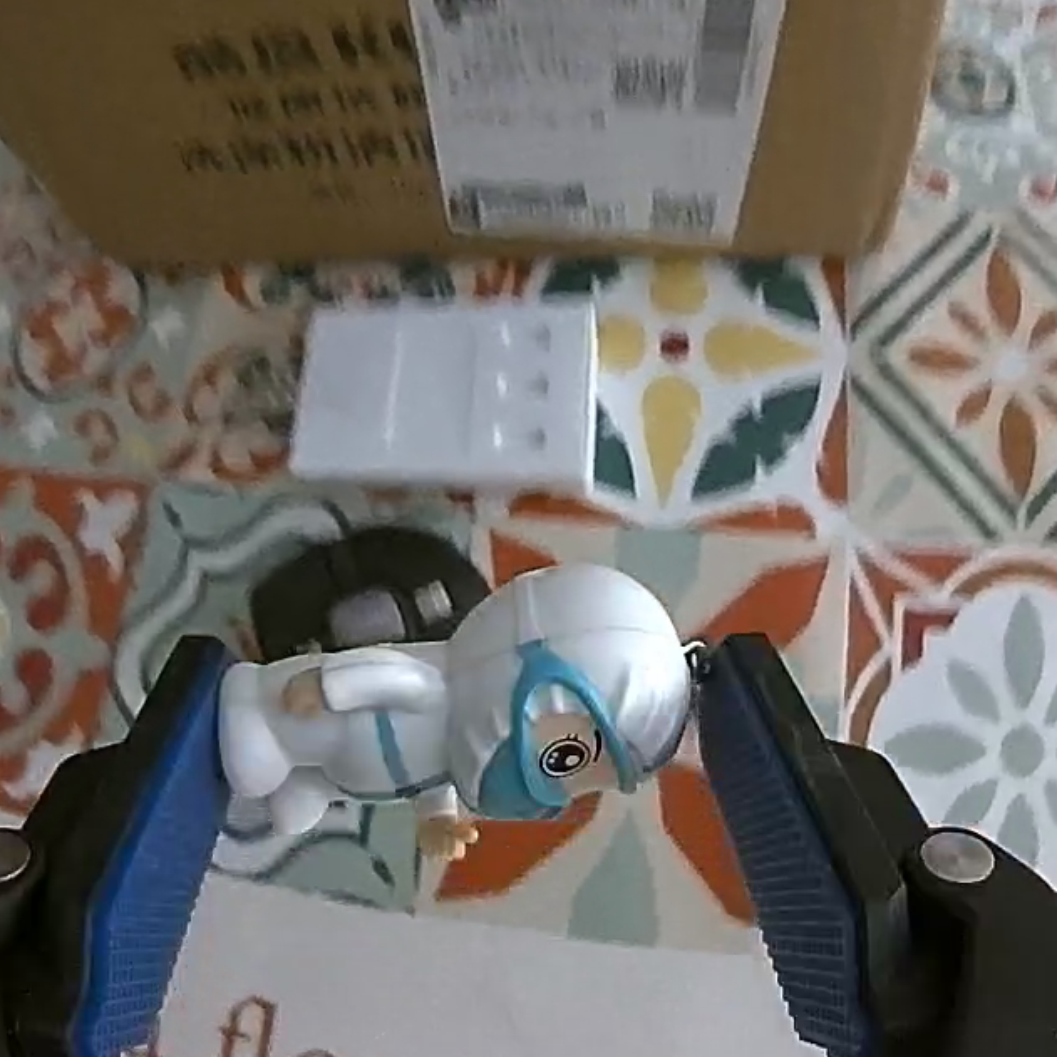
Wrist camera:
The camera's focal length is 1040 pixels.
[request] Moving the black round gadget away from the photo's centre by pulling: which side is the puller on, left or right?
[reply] left
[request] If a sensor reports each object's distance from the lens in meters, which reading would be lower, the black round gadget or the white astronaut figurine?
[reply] the white astronaut figurine
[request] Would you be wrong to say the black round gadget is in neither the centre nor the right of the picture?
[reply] no
